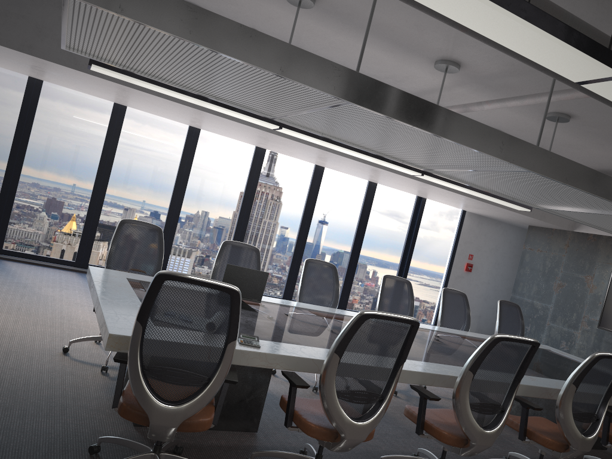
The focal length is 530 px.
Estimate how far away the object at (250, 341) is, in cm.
309.8
